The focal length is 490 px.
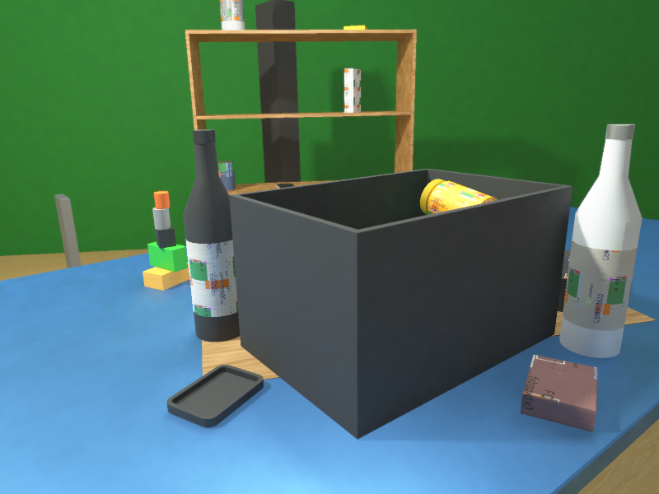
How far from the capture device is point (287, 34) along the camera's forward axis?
185.3 cm

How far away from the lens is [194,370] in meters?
0.64

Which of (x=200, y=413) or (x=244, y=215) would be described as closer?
(x=200, y=413)

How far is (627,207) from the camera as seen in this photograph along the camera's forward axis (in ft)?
1.98

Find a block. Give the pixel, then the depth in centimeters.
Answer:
[164, 277], 92.2 centimeters

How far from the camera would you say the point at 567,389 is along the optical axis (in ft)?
1.77

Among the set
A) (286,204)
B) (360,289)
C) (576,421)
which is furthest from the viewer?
(286,204)

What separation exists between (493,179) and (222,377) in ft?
1.60

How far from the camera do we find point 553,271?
67.9 centimetres

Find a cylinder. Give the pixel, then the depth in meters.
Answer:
(161, 200), 0.915 meters

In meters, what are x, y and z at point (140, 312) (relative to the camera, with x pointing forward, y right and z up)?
(0.828, -0.320, -0.111)

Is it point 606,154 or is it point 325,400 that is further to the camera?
point 606,154

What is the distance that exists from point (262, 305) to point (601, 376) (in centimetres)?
43.5

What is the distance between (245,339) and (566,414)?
409 mm

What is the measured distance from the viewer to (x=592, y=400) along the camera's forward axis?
1.700ft

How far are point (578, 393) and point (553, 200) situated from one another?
0.25 metres

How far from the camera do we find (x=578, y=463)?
1.530ft

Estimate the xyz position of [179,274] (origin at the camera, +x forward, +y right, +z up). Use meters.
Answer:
(0.957, -0.293, -0.054)

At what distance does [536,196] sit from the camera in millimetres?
610

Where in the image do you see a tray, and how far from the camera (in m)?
(215, 395), 0.579 m

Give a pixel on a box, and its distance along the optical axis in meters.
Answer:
(561, 393), 0.532 meters
